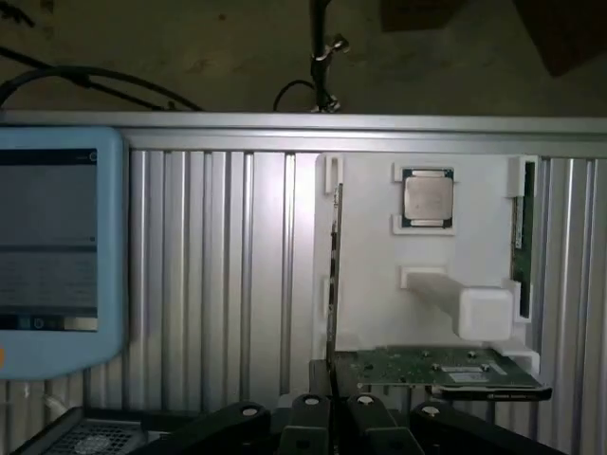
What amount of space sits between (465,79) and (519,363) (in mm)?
1110

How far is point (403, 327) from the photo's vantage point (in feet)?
1.13

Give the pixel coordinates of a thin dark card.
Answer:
[334,275]

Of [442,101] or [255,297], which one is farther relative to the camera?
[442,101]

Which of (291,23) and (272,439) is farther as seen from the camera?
(291,23)

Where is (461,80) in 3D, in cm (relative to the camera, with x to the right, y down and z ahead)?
(50.7, -48.5, 118.2)

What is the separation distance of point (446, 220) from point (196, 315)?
25.0 cm

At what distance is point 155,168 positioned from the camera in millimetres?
361

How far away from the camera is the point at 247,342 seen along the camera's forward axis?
1.186ft

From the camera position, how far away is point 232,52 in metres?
1.22

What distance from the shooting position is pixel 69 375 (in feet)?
1.21

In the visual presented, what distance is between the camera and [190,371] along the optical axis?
363 millimetres

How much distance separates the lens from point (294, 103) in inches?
47.38

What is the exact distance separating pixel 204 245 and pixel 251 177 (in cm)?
8.0

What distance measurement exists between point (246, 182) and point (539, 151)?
0.28 metres

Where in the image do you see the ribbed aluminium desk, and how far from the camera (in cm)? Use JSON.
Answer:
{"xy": [210, 284], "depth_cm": 36.2}

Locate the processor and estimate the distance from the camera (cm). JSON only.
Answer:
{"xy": [428, 197], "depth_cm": 33.0}

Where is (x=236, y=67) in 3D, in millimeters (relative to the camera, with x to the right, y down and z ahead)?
(-216, -538, 1216)

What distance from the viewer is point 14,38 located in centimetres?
125.4

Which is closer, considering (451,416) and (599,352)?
(451,416)

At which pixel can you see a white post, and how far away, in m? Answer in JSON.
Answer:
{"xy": [480, 313], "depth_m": 0.202}
